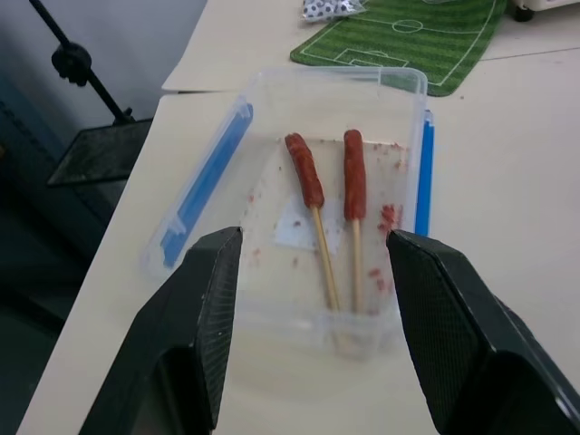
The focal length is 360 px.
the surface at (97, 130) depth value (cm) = 80.9
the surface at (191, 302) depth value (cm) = 6.5
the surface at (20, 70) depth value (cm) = 82.6
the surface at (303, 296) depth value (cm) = 23.1
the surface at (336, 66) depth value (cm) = 38.8
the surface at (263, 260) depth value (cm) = 25.3
